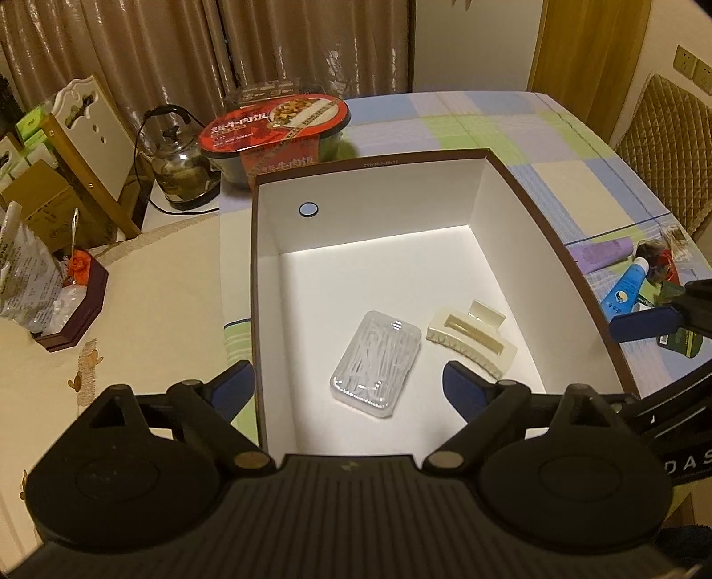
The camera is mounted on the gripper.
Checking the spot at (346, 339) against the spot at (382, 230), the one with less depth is the spot at (346, 339).
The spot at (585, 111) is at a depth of 75.8 centimeters.
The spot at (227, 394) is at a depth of 11.1 centimeters.
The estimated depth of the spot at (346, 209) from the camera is 34.4 centimeters.
